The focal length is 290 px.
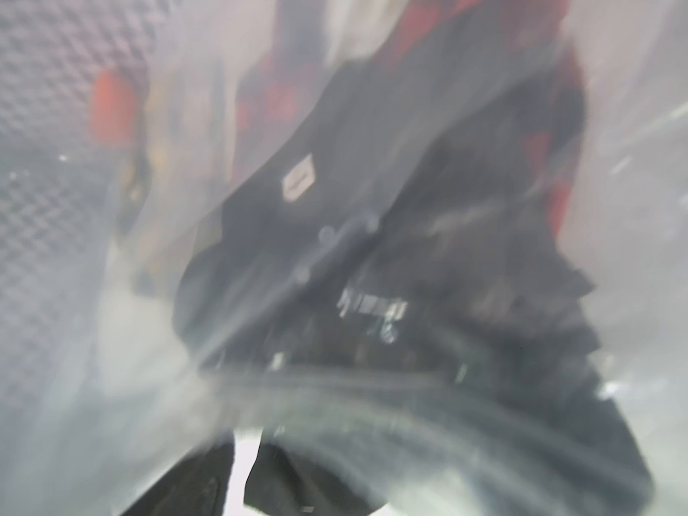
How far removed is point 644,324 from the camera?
0.480ft

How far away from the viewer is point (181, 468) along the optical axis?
0.072 meters

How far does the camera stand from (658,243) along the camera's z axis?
0.142 metres

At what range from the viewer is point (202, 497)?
0.230 feet
